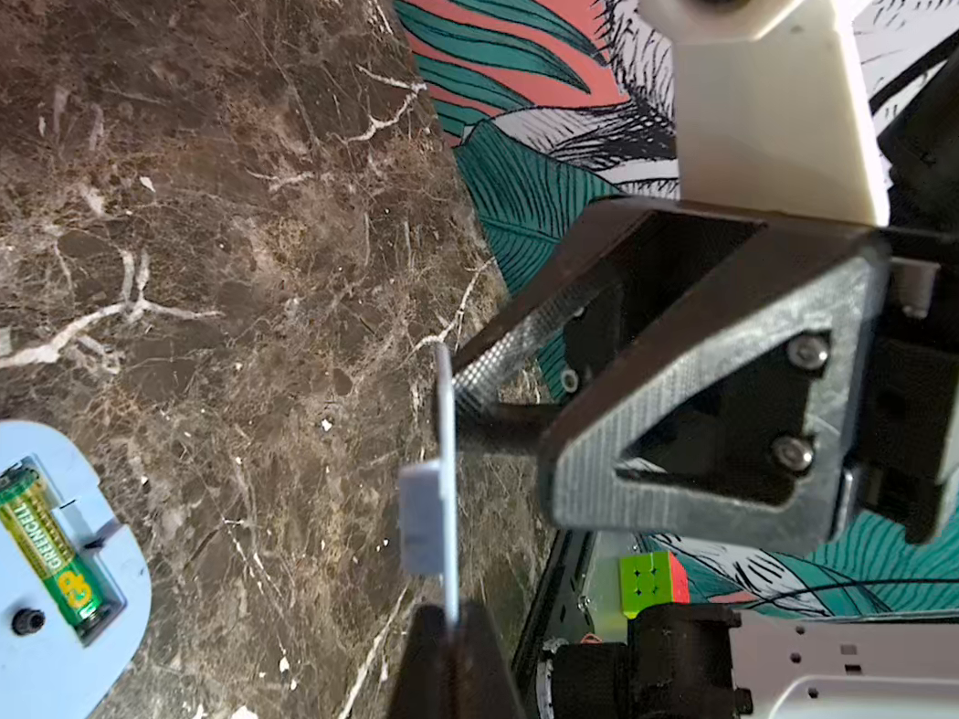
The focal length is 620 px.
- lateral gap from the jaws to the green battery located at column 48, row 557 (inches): 5 to the left
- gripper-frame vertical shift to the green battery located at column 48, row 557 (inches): 3 down
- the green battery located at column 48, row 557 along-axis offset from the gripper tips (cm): 7
